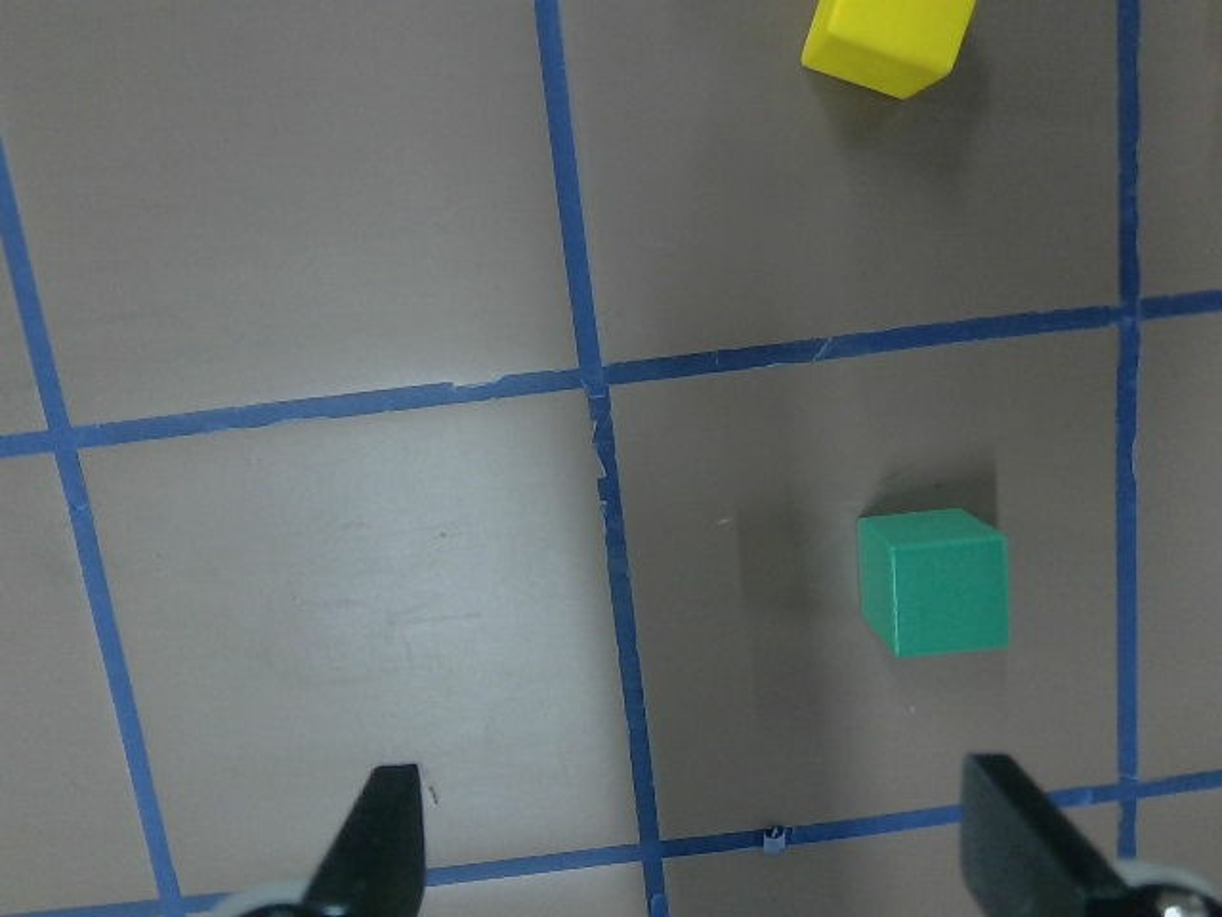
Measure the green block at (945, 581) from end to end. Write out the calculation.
Real span ~ 6.2 cm
Edges: (862, 588), (1006, 576)
Span in pixels = sqrt((1006 - 862)**2 + (588 - 576)**2) = 144 px
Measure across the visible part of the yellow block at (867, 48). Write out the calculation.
Real span ~ 6.0 cm
Edges: (804, 48), (959, 48)
Span in pixels = 959 - 804 = 155 px
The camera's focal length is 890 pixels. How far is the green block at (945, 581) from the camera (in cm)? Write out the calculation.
Distance = focal length * real span / span in pixels = 890 * 6.2 / 144 = 38.3 cm
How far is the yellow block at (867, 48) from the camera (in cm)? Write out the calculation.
Distance = focal length * real span / span in pixels = 890 * 6.0 / 155 = 34.5 cm
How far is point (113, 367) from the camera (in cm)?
39.1
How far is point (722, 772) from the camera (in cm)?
43.8
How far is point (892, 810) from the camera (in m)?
0.445
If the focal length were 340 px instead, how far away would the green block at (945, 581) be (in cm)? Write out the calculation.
Distance = focal length * real span / span in pixels = 340 * 6.2 / 144 = 14.6 cm
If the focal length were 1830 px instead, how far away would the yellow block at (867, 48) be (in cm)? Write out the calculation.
Distance = focal length * real span / span in pixels = 1830 * 6.0 / 155 = 70.8 cm
